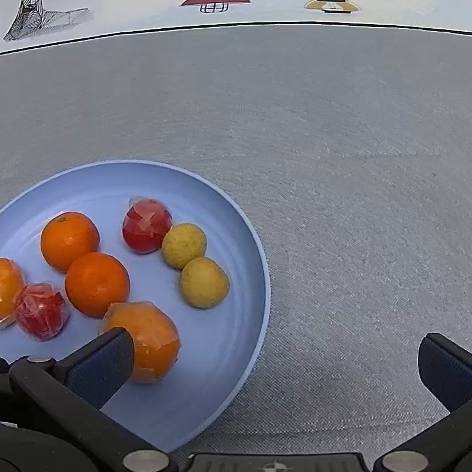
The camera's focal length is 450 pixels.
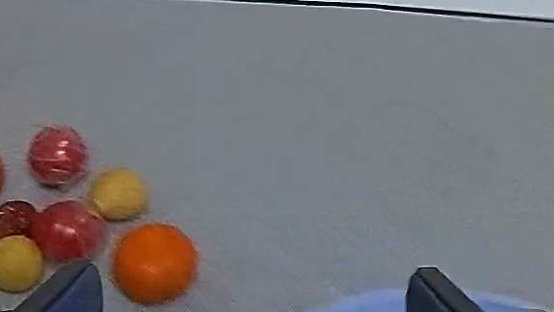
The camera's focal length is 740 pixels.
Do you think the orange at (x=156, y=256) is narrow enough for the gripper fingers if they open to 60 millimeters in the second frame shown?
yes
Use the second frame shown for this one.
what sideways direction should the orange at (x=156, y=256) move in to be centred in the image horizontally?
right
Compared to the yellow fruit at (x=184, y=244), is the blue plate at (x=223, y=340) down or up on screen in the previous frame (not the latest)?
down
